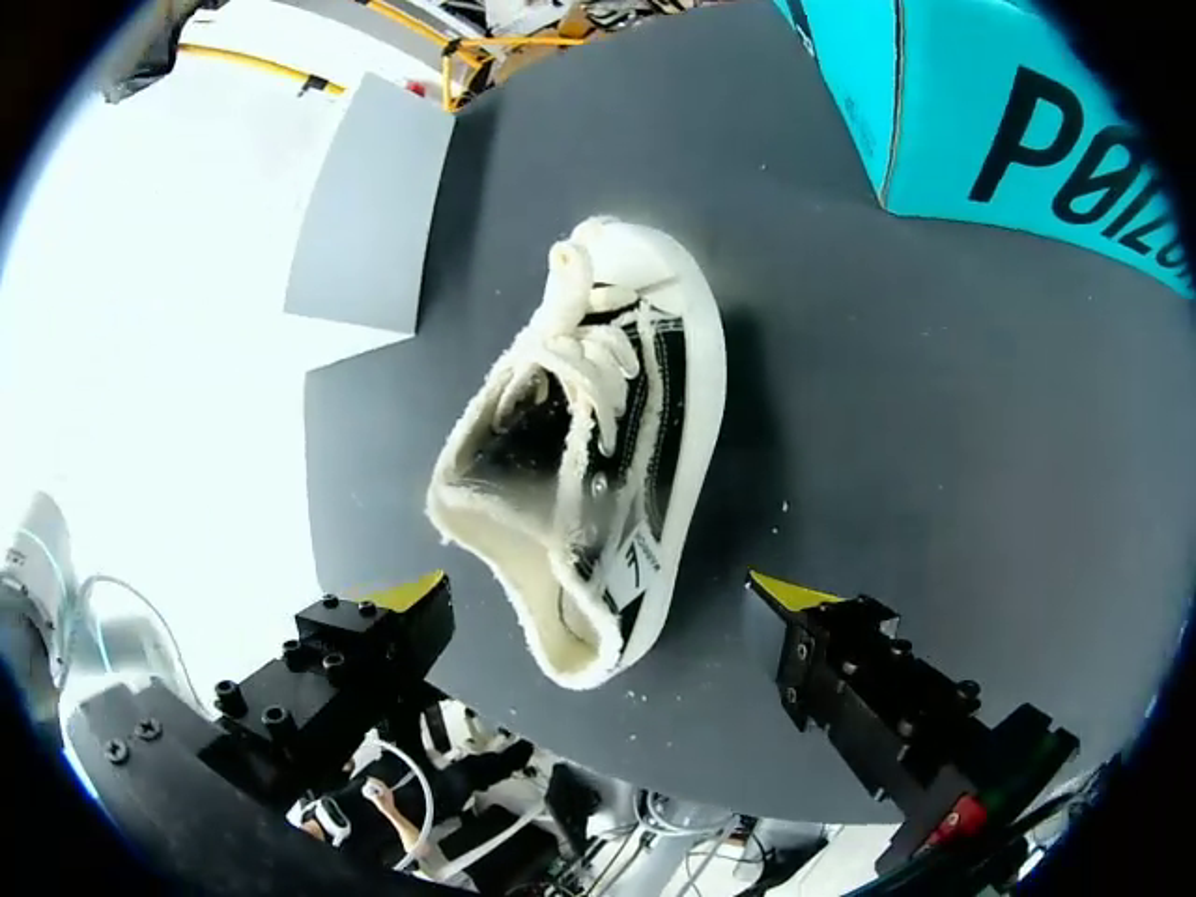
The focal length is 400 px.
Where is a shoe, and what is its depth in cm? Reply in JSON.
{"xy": [570, 468], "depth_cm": 14.0}
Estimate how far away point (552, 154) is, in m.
0.26
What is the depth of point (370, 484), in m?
0.40
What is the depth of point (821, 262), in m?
0.17
